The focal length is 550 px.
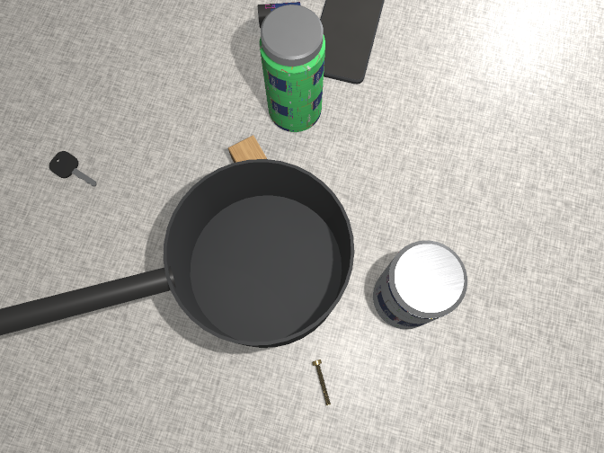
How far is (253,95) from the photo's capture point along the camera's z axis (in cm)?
63.7

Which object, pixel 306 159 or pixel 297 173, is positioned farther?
pixel 306 159

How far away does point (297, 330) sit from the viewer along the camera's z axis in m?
0.563

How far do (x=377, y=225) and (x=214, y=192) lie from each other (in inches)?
6.98

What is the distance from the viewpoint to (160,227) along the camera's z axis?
1.957 ft

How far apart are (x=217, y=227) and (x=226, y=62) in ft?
0.660

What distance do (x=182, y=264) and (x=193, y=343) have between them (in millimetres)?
84

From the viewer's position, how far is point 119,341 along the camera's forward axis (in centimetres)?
56.6

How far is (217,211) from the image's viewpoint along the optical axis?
592 mm

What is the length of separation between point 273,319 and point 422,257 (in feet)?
0.593

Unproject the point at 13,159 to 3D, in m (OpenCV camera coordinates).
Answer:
(-0.320, -0.074, 0.618)

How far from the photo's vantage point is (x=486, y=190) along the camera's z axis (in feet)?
1.985

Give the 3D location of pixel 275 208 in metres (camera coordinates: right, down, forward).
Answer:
(-0.029, -0.020, 0.597)

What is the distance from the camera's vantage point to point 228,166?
51.3 cm

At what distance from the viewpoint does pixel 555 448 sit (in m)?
0.536

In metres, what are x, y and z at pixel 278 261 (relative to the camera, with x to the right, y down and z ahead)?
(-0.025, 0.036, 0.582)

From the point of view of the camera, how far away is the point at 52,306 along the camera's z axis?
0.463 m

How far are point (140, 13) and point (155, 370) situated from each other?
0.418 m

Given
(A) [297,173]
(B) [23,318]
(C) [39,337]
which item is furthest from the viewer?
(C) [39,337]

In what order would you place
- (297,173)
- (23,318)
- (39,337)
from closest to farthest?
(23,318) → (297,173) → (39,337)

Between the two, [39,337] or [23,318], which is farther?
[39,337]

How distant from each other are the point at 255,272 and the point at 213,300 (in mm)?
52
